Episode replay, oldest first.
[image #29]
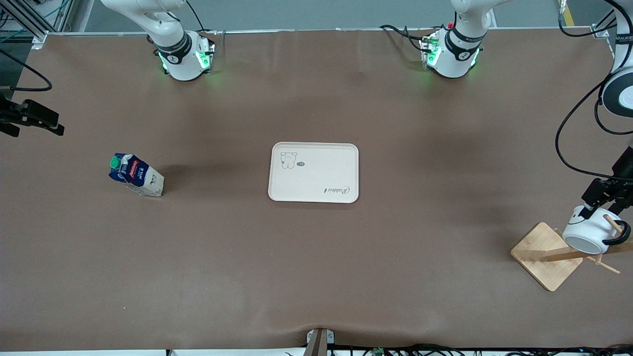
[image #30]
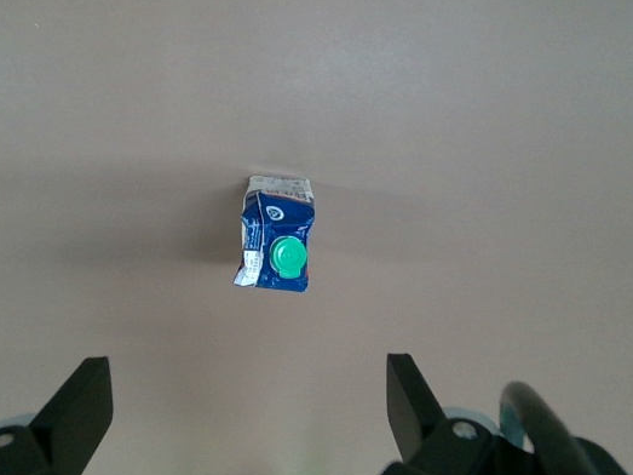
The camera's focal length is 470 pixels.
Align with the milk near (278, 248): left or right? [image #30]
right
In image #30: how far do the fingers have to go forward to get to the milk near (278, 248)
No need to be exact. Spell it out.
twenty-four centimetres
